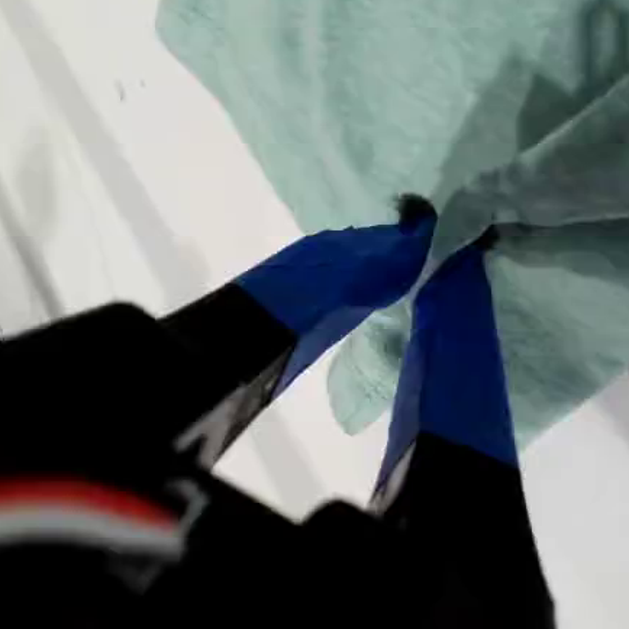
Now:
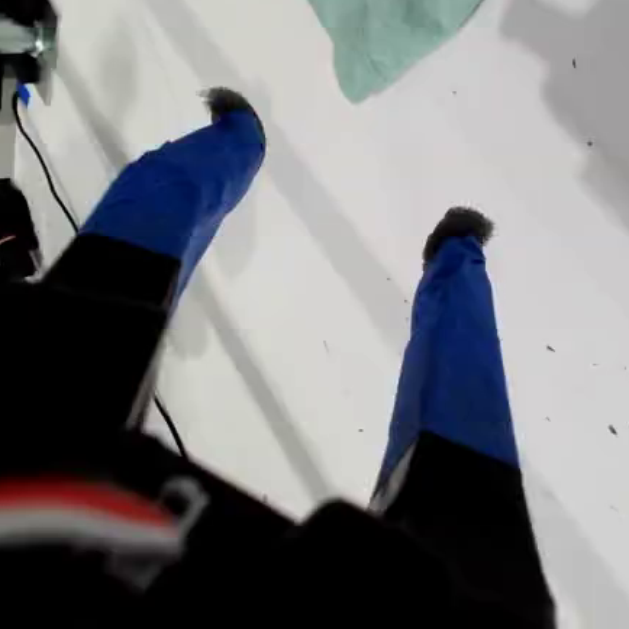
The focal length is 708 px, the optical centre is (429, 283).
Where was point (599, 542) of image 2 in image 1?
out of view
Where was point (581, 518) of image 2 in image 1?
out of view
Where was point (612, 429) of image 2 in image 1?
out of view
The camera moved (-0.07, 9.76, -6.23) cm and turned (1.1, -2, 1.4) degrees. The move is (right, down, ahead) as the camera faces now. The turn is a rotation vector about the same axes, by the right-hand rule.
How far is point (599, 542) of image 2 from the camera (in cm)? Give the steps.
Match in image 1: out of view, so can't triangulate
Depth ≈ 27.6 cm
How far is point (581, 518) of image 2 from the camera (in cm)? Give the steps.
Match in image 1: out of view, so can't triangulate
Depth ≈ 28.0 cm
